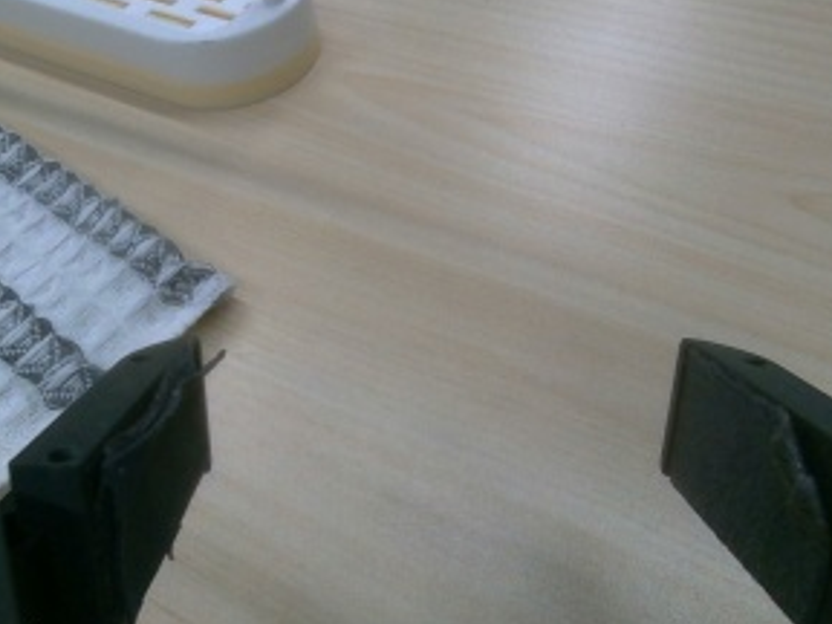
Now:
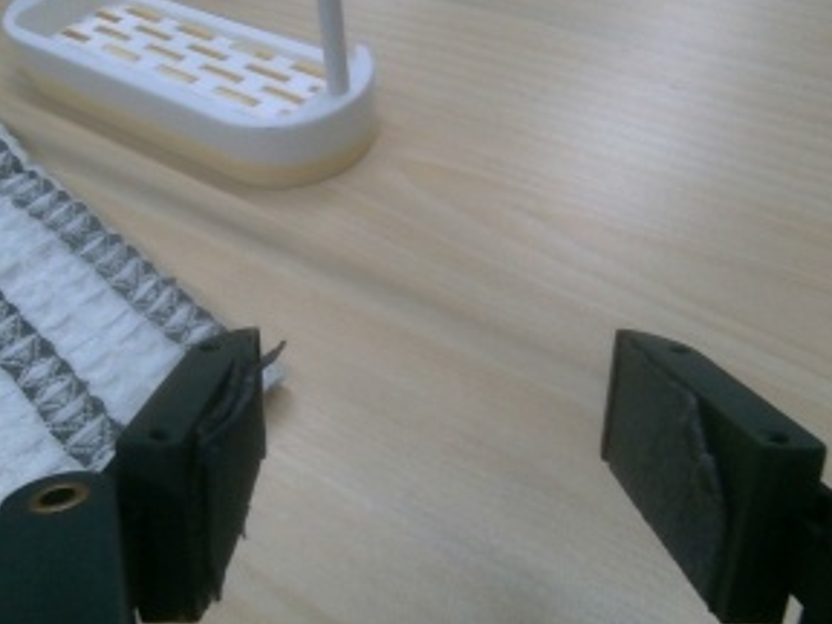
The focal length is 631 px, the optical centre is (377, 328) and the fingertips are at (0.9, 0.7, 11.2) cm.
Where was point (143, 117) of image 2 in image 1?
[73, 44]
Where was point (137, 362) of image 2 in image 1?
[83, 281]
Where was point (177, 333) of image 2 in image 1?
[122, 250]
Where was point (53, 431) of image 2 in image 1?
[1, 355]
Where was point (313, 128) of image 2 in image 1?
[250, 40]
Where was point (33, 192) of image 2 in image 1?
out of view
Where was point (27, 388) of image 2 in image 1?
out of view
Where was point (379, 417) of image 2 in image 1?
[334, 319]
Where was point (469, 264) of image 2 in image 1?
[418, 169]
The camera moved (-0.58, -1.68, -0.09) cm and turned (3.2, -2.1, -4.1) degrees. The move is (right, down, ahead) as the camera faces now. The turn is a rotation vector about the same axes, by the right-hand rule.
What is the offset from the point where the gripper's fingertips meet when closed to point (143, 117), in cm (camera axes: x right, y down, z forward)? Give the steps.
Match in image 1: (73, 44)
Lens distortion: small
With the camera's turn undone = (73, 44) rotated by (-3.2, 2.1, 4.1) degrees = (127, 70)
Disparity in y = 70 − 117 = -47 px
Pixels from centre = 70 − 328 = -258 px
Depth = (focal length × move down − pixels from centre × move ahead) / disparity = (631 × (-1.68) − (-258) × (-0.09)) / (-47) = (-1060.08 − 23.22) / (-47) = -1083.3 / (-47) = 23.0 cm
Right of the camera = (x − centre x) × depth / focal length = (143 − 377) × 23.0 / 631 = -8.5 cm
Down from the camera = (y − centre y) × depth / focal length = (117 − 328) × 23.0 / 631 = -7.7 cm
Offset = (right, down, depth) − fingertips = (-8.5, -7.7, 23.0) − (0.9, 0.7, 11.2) = (-9.4, -8.4, 11.8) cm
If I closed now, would that point be between the fingertips? no
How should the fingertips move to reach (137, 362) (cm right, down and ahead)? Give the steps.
Match in image 1: (83, 281)
Lens distortion: small
With the camera's turn undone = (83, 281) rotated by (-3.2, 2.1, 4.1) degrees = (114, 297)
Disparity in y = 297 − 362 = -65 px
Pixels from centre = 297 − 328 = -31 px
Depth = (focal length × move down − pixels from centre × move ahead) / disparity = (631 × (-1.68) − (-31) × (-0.09)) / (-65) = (-1060.08 − 2.79) / (-65) = -1062.87 / (-65) = 16.4 cm
Right of the camera = (x − centre x) × depth / focal length = (137 − 377) × 16.4 / 631 = -6.2 cm
Down from the camera = (y − centre y) × depth / focal length = (362 − 328) × 16.4 / 631 = 0.9 cm
Offset = (right, down, depth) − fingertips = (-6.2, 0.9, 16.4) − (0.9, 0.7, 11.2) = (-7.1, 0.2, 5.2) cm
If I closed now, would that point be between the fingertips? no
